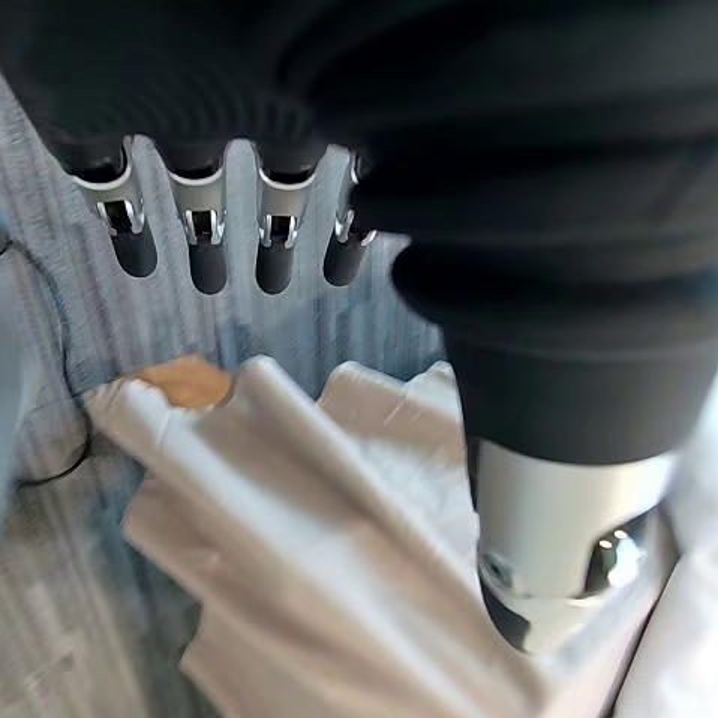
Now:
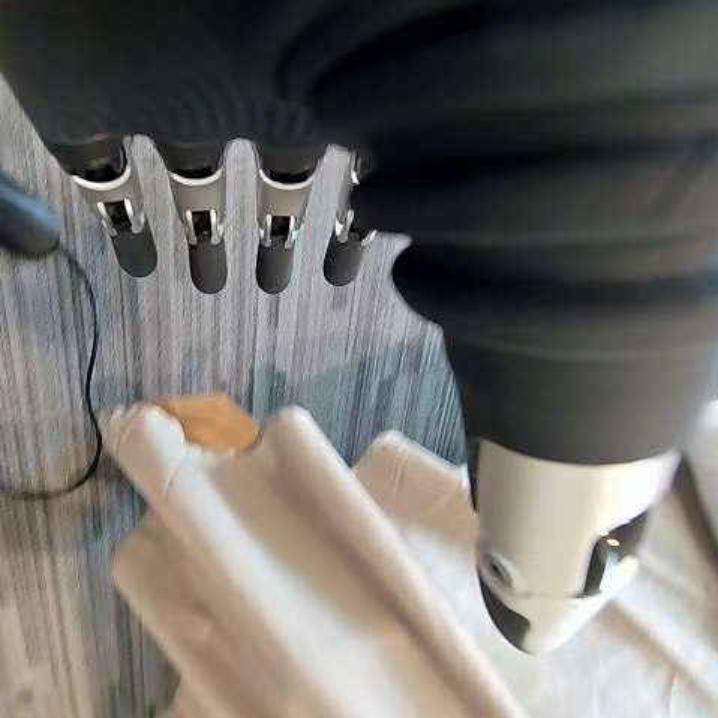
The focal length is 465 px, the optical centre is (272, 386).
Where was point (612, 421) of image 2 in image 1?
on the gripper
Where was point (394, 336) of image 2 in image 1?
hidden
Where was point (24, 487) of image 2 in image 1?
[27, 476]
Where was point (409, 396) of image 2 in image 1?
[365, 324]
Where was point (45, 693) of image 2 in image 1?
[84, 654]
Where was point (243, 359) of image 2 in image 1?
[207, 318]
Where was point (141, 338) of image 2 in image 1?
[107, 317]
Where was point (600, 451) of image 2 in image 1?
on the gripper
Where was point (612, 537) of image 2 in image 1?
on the gripper
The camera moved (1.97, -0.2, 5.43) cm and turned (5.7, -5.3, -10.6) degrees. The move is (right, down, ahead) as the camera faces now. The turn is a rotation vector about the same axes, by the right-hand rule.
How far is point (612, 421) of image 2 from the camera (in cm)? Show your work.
In image 1: it moves with the camera, so can't triangulate
Depth by eye ~ 6.8 cm
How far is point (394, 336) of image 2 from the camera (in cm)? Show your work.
In image 1: hidden, so can't triangulate
Depth by eye ~ 76.2 cm
